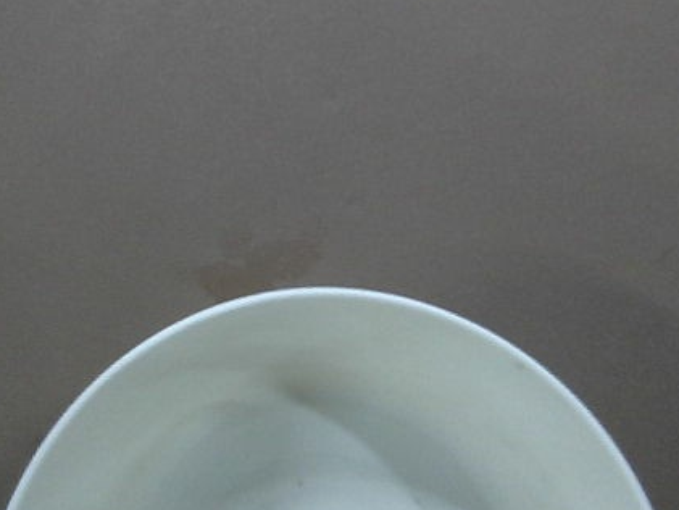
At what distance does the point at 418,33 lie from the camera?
21.0 centimetres

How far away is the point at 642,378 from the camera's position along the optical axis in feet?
0.62

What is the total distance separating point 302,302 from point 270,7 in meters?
0.10

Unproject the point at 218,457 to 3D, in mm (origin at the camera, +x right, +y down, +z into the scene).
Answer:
(-28, 47, 171)

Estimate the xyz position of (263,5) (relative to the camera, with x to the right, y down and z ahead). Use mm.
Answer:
(-21, -69, 208)

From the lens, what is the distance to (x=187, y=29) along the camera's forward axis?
20.5 cm

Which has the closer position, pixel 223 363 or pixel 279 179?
pixel 223 363

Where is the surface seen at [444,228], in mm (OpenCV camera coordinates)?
(27, -7, 196)

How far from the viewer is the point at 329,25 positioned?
20.8 centimetres

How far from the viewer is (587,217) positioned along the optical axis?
199mm

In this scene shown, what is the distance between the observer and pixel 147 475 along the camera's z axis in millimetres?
164

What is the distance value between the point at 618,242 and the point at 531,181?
0.089 ft

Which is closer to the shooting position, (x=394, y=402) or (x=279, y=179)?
(x=394, y=402)

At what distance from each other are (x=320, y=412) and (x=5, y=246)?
90 millimetres

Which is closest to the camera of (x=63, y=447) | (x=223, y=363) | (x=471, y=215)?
(x=63, y=447)

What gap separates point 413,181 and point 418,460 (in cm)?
7.1

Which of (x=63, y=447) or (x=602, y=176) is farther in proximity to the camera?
(x=602, y=176)

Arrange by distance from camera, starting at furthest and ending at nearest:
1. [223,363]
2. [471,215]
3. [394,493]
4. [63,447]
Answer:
1. [471,215]
2. [394,493]
3. [223,363]
4. [63,447]

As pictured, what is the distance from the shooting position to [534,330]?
191mm

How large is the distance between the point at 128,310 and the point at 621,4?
0.522 feet

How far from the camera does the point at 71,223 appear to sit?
0.19m

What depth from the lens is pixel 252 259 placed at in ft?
0.62

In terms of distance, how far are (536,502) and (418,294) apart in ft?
0.19
